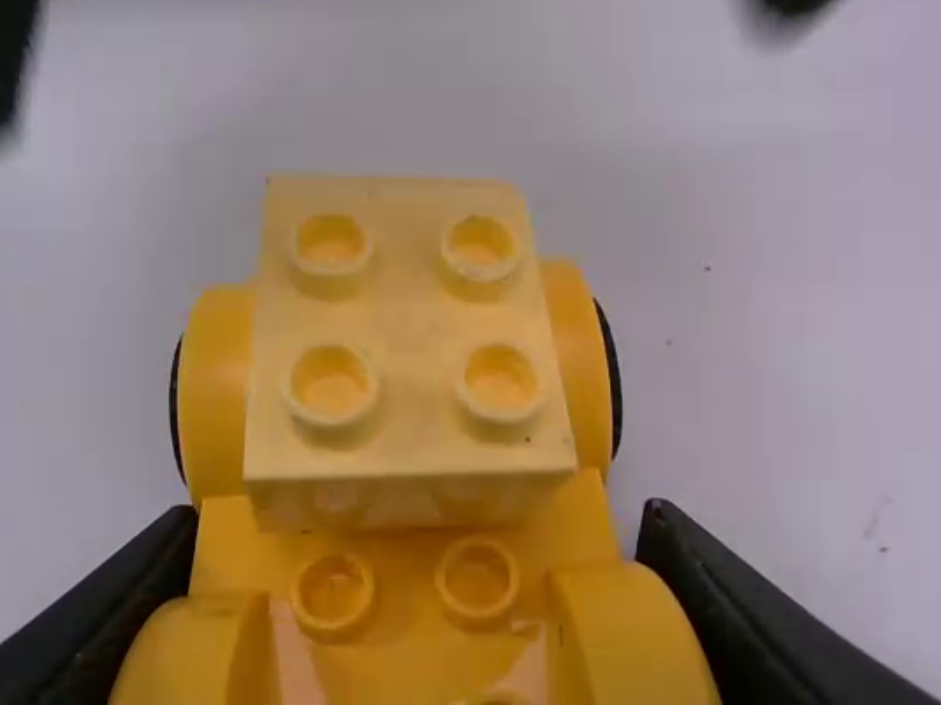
Q1. Turning the photo upside down by flipping it top to bottom, on which side would the dark wheel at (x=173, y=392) appear, left or right?
A1. left

Q2. Always grabbing the rightmost remaining item in view, which of the dark wheel or the block at (x=407, y=398) gets picked second?
A2. the dark wheel

